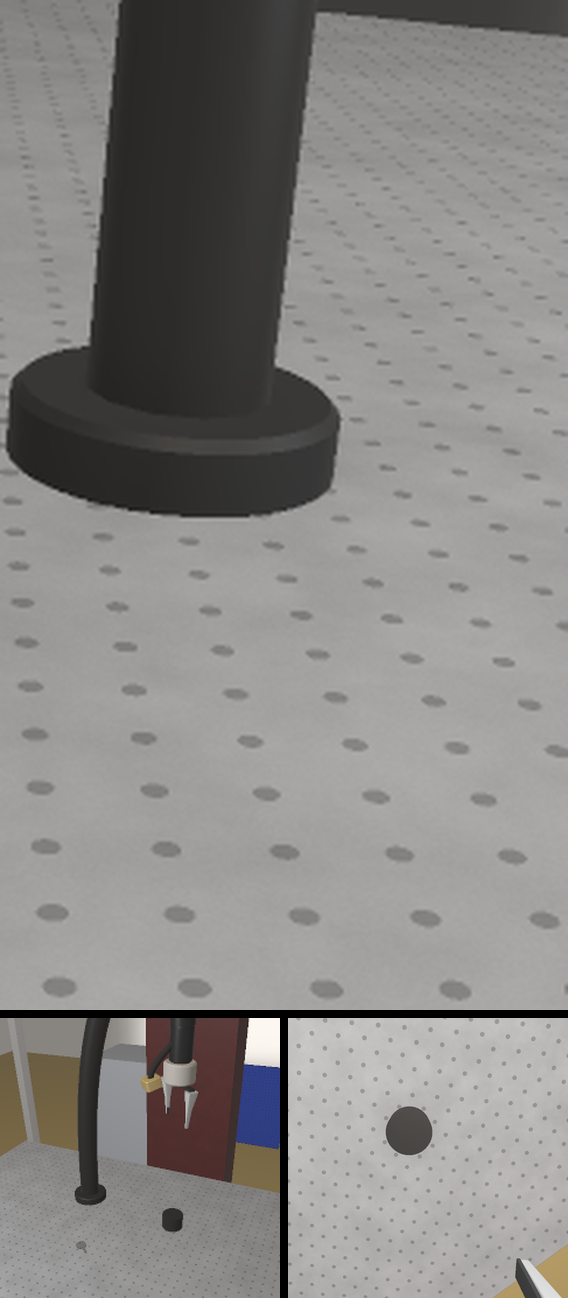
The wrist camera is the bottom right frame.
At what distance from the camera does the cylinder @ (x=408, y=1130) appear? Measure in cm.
34.1 centimeters
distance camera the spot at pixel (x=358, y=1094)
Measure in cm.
36.4 centimeters
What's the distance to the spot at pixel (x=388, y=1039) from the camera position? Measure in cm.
35.1 centimeters
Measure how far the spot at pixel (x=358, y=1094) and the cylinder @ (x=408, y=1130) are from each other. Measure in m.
0.081 meters
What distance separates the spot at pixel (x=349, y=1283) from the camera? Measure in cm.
42.5 centimeters
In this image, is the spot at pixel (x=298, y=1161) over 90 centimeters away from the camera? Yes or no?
No
